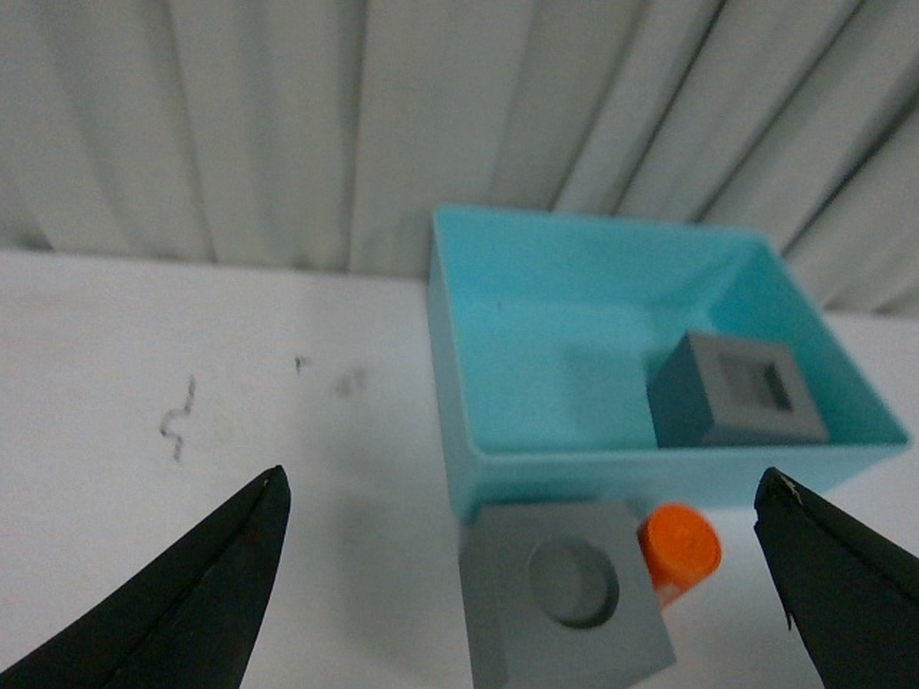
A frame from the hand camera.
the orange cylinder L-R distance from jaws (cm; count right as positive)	11.9
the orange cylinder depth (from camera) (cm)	32.8
